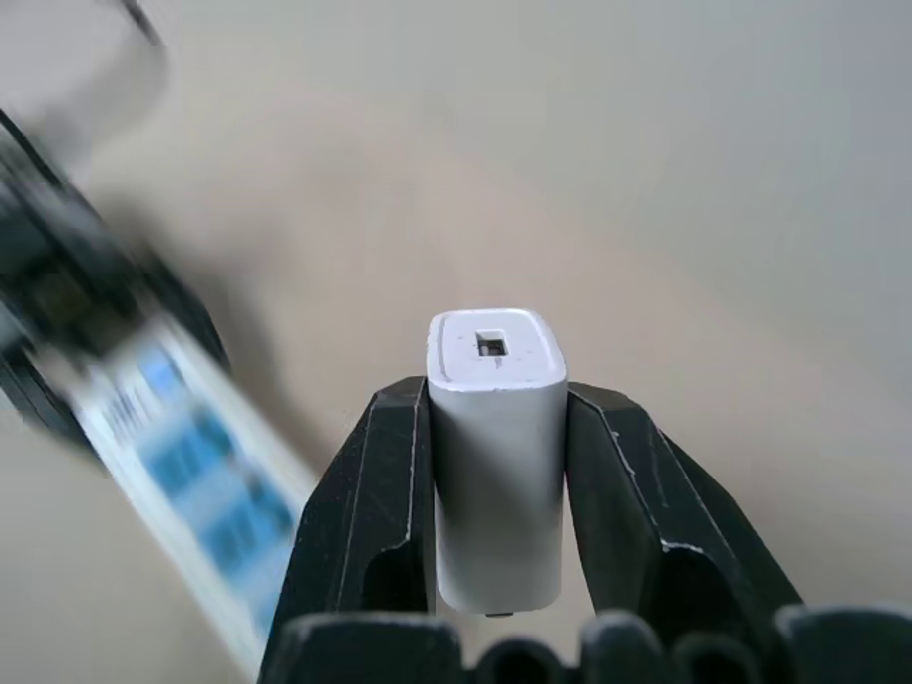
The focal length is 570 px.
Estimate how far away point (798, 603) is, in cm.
5.8
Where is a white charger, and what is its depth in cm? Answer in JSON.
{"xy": [498, 456], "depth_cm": 8.7}
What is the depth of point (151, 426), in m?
0.25
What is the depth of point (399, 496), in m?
0.06
